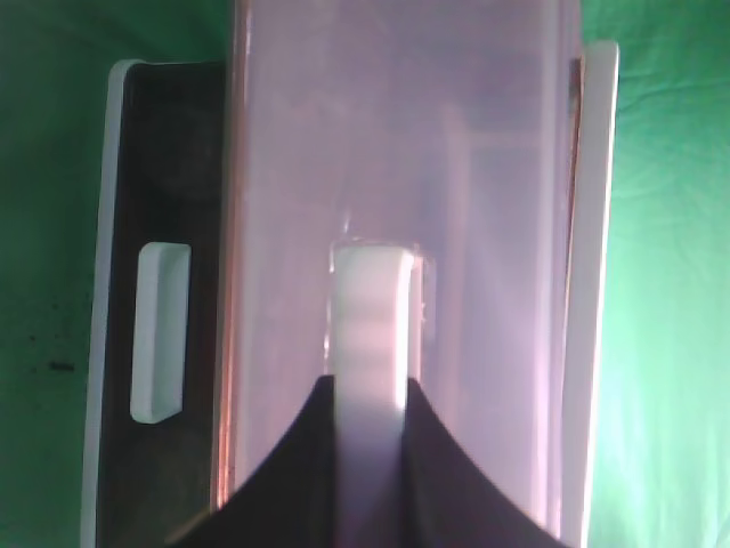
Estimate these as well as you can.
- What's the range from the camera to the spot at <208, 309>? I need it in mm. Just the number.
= 324
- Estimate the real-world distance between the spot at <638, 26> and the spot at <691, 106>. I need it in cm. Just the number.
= 8.0
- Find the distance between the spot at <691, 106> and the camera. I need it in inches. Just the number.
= 17.9
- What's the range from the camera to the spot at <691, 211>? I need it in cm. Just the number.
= 45.4
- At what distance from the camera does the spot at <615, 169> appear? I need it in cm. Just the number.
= 47.4
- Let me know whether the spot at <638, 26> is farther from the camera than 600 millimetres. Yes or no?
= no
